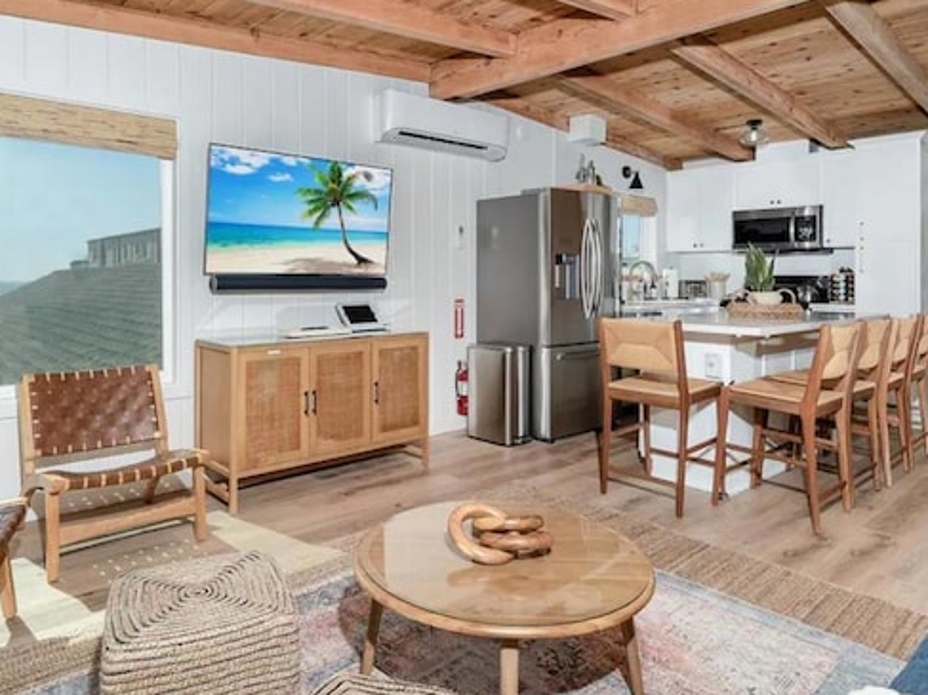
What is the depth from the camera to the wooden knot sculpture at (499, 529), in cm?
178.4
